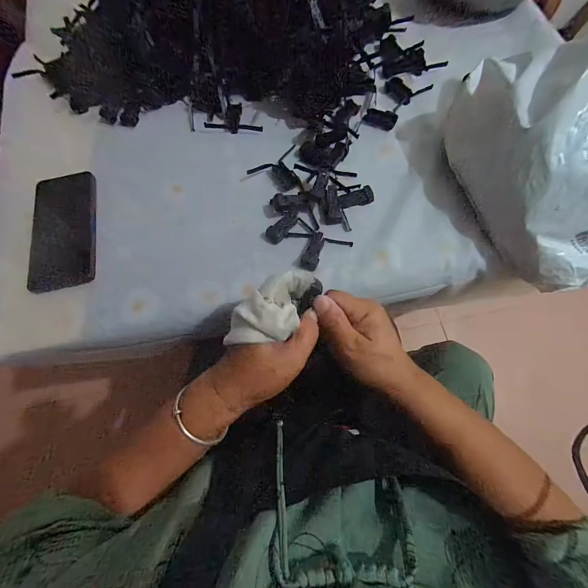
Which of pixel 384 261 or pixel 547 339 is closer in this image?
pixel 384 261

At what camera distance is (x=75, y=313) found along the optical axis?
33.8cm

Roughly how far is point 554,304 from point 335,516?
2.767 feet

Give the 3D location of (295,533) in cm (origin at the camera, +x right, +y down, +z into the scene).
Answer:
(0.1, 16.5, 19.5)

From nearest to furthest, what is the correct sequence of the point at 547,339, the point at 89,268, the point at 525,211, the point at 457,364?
the point at 525,211 < the point at 89,268 < the point at 457,364 < the point at 547,339

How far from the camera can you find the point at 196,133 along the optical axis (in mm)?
425

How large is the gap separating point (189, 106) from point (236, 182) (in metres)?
0.158

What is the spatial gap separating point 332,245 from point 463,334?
698mm

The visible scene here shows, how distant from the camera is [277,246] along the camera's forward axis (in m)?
0.365

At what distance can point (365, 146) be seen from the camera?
40.9 centimetres

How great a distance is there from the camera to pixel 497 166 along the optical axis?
320 millimetres

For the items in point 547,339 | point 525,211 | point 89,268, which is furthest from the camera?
point 547,339

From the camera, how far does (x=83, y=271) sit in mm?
346

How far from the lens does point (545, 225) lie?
11.98 inches

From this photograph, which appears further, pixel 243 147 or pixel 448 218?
pixel 243 147

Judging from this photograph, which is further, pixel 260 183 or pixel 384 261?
pixel 260 183

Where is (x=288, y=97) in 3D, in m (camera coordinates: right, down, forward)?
(-0.008, -0.293, 0.423)

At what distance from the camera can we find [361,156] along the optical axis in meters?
0.403

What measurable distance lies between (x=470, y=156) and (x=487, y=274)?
0.483 feet

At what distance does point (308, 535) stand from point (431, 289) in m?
0.292

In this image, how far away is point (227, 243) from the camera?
0.365m

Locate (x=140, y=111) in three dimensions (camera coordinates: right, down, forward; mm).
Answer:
(-235, -280, 435)

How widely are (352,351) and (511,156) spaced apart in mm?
277
